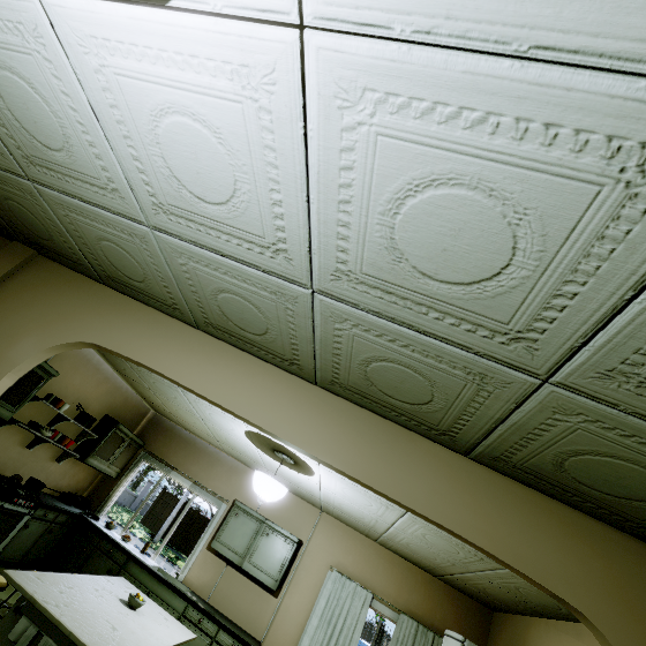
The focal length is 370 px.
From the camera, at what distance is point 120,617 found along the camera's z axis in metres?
3.34

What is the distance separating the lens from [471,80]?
2.67ft

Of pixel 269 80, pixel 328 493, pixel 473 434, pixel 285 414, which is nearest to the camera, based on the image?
pixel 269 80

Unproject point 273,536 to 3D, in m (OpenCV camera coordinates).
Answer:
(-0.80, 3.42, 5.99)

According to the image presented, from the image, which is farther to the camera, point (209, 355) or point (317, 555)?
point (317, 555)

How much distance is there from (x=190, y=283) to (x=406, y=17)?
1.81 meters

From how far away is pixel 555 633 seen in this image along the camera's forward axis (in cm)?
415

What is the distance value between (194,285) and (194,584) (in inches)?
230

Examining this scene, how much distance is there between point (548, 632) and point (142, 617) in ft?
14.3

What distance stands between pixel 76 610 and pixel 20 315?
239 centimetres

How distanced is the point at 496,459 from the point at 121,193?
8.03 feet

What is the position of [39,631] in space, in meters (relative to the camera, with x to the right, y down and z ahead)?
(-2.01, 2.18, 2.60)

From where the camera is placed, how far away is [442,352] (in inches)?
62.8

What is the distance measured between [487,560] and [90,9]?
4821mm

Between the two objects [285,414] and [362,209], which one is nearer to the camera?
[362,209]

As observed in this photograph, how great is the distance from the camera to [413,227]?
118 cm

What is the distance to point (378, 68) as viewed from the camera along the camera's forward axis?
2.87 feet

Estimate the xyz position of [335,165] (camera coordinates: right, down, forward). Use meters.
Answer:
(0.04, -0.49, 1.14)

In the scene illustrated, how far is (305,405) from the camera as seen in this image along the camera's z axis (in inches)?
96.1

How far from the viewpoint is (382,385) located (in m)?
2.07

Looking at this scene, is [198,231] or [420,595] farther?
[420,595]

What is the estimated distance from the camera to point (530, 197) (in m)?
0.95

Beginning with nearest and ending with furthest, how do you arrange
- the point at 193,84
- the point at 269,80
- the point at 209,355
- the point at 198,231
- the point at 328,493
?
the point at 269,80 → the point at 193,84 → the point at 198,231 → the point at 209,355 → the point at 328,493
